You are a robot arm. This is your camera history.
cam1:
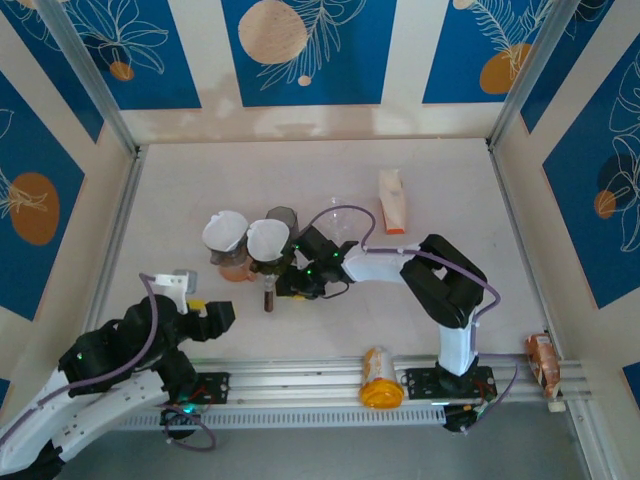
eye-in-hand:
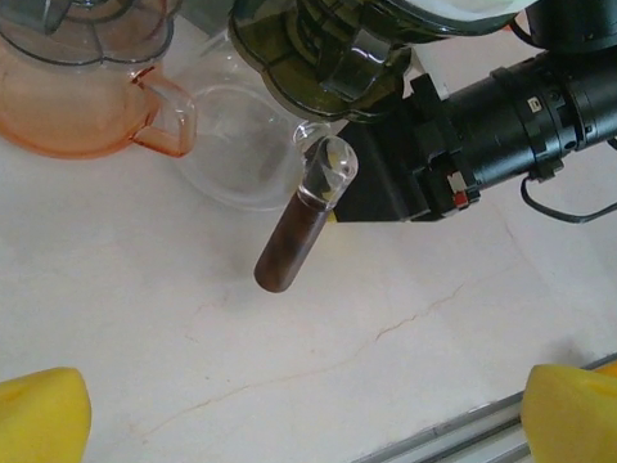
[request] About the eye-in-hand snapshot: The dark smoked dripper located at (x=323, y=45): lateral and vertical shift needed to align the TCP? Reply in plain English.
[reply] 0.008 m to the right and 0.042 m up to line up with the dark smoked dripper located at (x=323, y=45).
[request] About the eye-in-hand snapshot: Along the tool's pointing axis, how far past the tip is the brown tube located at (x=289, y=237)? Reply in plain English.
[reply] Close to 0.150 m.
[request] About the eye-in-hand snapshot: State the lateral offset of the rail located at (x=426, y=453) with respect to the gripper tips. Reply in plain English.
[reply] 0.079 m to the right, approximately.
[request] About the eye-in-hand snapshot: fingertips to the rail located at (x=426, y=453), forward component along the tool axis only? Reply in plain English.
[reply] Roughly 0.150 m ahead of the tips.
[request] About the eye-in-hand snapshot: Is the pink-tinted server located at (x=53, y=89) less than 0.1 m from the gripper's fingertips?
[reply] nope
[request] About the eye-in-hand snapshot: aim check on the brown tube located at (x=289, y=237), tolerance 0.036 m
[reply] nope
